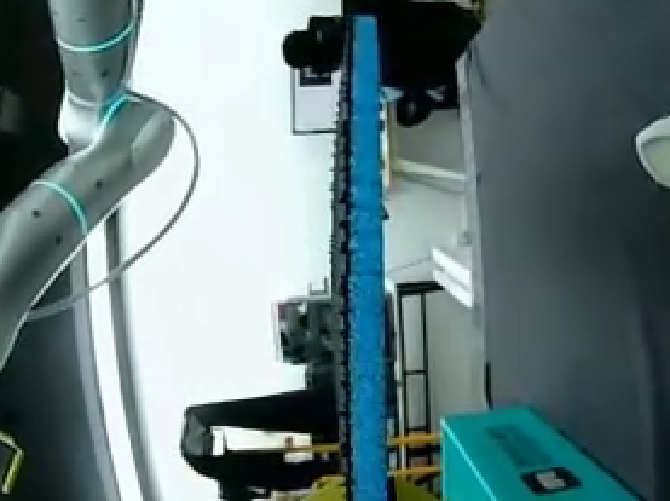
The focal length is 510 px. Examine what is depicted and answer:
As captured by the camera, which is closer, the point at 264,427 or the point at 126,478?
the point at 264,427

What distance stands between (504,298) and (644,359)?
0.42 metres

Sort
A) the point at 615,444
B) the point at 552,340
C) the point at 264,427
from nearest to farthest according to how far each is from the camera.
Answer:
the point at 615,444, the point at 552,340, the point at 264,427

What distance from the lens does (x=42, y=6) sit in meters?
2.86

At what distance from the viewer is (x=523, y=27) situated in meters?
0.65

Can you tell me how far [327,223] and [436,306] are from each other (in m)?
0.89

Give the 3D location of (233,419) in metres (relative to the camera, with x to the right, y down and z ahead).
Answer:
(-0.507, 0.820, 2.374)

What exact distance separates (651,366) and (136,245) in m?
3.36

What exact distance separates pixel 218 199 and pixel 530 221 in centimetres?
280.4

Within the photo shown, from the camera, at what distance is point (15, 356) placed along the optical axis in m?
2.89

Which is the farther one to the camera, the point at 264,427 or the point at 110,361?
the point at 110,361

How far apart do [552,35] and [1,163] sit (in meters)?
3.41

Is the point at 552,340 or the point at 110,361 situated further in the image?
the point at 110,361

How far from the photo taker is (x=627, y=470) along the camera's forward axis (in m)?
0.43

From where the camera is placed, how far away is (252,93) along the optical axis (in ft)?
10.76

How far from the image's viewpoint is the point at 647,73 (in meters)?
0.38

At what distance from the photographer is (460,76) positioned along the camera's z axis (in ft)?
3.32

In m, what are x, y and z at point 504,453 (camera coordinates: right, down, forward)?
(0.207, 0.250, 0.570)

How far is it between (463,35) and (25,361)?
3.26 m

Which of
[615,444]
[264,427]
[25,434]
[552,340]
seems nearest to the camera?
[615,444]

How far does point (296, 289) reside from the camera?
10.748 feet

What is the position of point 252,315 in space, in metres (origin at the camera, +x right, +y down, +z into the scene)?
(-0.538, 0.420, 3.281)

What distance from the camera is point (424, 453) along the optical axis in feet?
10.21
